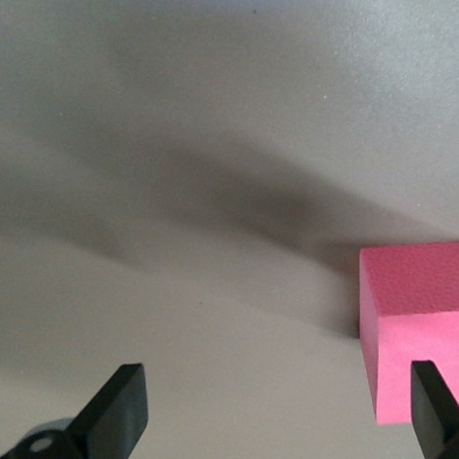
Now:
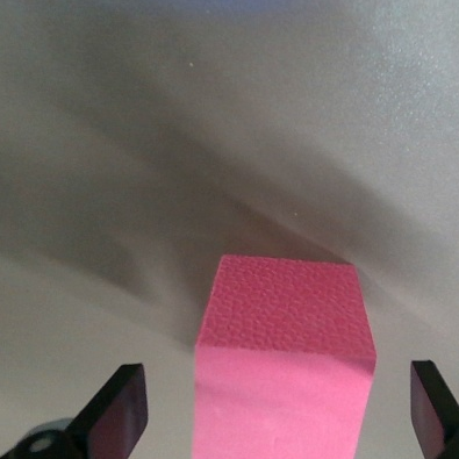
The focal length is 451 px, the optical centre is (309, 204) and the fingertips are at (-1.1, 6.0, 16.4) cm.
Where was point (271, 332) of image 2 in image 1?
[431, 299]
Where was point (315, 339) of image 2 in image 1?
out of view
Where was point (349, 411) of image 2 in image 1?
out of view
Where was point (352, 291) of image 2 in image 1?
out of view
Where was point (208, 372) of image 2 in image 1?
[389, 337]
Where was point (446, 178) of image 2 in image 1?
out of view
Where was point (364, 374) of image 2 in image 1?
out of view
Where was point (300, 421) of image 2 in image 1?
out of view
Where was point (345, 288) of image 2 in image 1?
out of view
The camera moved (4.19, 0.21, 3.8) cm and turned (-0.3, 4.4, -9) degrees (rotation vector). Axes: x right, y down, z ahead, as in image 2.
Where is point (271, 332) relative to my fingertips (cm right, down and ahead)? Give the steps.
Same point in image 1: (431, 299)
Lens distortion: small
Corrected for the turn = (431, 299) rotated by (0.3, -4.4, 9) degrees = (379, 310)
Disparity in x = 379 − 271 = 108 px
Pixels from centre = 379 − 309 = 70 px
Depth = (focal length × move right − pixels from centre × move ahead) / disparity = (451 × 4.19 − 70 × 3.8) / 108 = (1889.69 − 266) / 108 = 1623.69 / 108 = 15.0 cm
Right of the camera = (x − centre x) × depth / focal length = (271 − 309) × 15.0 / 451 = -1.3 cm
Down from the camera = (y − centre y) × depth / focal length = (332 − 204) × 15.0 / 451 = 4.3 cm
From the fingertips = (right, down, depth) − fingertips = (-1.3, 4.3, 15.0) − (-1.1, 6.0, 16.4) = (-0.2, -1.7, -1.4) cm
Would the fingertips close on that exact spot? no
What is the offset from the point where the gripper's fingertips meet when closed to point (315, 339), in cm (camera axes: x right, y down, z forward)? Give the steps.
Same point in image 1: out of view, so can't triangulate
Depth ≈ 15.0 cm
Right of the camera = (x − centre x) × depth / focal length = (315 − 309) × 15.0 / 451 = 0.2 cm
Down from the camera = (y − centre y) × depth / focal length = (339 − 204) × 15.0 / 451 = 4.5 cm
From the fingertips = (right, down, depth) − fingertips = (0.2, 4.5, 15.0) − (-1.1, 6.0, 16.4) = (1.3, -1.5, -1.4) cm
Would the fingertips close on that exact spot? maybe
